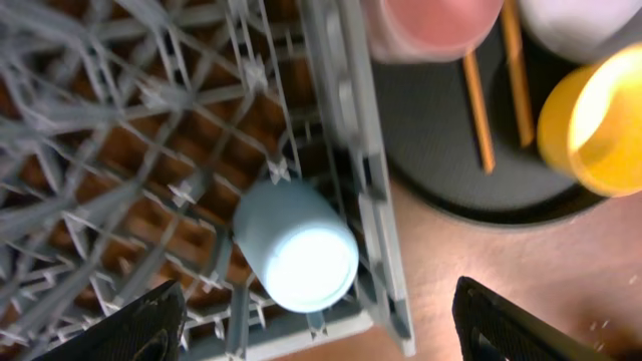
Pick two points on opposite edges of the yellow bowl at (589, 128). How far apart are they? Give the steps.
Physical size: about 10.3 cm
Edge pixels: (589, 66), (589, 189)
Apparent size = 189 - 66 = 123 px
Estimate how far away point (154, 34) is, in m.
0.224
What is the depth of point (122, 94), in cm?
22.9
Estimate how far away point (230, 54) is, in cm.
23.9
